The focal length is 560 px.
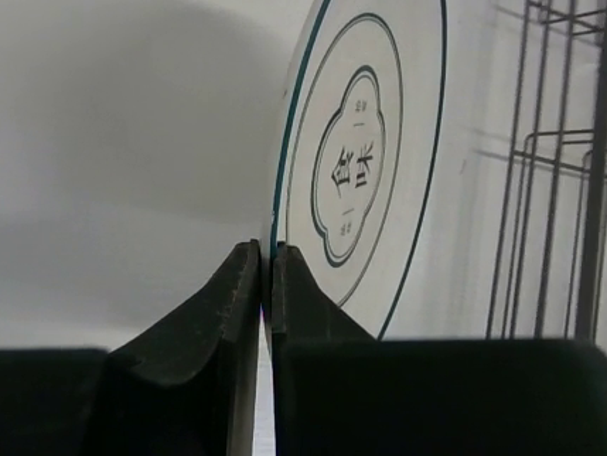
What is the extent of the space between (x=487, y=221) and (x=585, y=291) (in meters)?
0.112

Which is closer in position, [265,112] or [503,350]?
[503,350]

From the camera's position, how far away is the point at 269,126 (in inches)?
13.01

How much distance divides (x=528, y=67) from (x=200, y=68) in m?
0.249

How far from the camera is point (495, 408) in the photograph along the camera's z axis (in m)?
0.033

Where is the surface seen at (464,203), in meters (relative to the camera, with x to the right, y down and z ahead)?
(0.114, -0.018, 0.392)

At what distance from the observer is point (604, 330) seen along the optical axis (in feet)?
1.470

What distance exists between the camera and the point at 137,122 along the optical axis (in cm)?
29.9

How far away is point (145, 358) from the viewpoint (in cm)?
7.6

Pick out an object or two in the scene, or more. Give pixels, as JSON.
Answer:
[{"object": "ringed plate", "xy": [365, 173]}]

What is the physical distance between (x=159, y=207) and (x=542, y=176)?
0.928ft

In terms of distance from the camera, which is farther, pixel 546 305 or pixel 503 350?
pixel 546 305

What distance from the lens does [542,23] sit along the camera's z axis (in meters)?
0.413

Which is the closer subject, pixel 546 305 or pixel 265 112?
pixel 265 112

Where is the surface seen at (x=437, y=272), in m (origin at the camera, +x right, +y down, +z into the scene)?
(0.092, 0.030, 0.385)

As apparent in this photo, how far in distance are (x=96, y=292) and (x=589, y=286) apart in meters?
0.261

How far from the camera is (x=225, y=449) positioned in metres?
0.076

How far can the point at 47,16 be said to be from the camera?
27.8 cm
